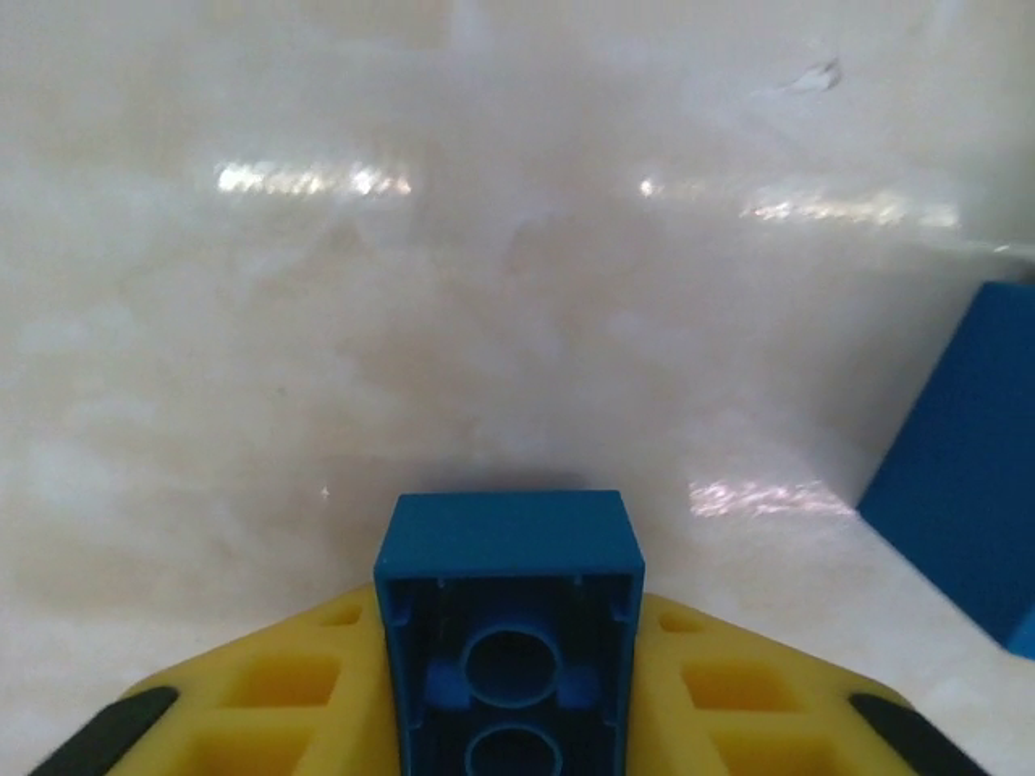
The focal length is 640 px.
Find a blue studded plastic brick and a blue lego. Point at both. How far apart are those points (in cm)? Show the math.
Blue studded plastic brick: at (508, 590), depth ~ 7.9 cm
Blue lego: at (950, 497), depth ~ 8.1 cm
Offset in the image plane ~ 5.8 cm
Depth offset = 8.1 - 7.9 = 0.2 cm
Distance = sqrt(offset in the image plane**2 + depth offset**2) = sqrt(5.8**2 + 0.2**2) = 5.8 cm
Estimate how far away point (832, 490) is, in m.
0.097
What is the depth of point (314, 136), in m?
0.082
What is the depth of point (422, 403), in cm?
9.3
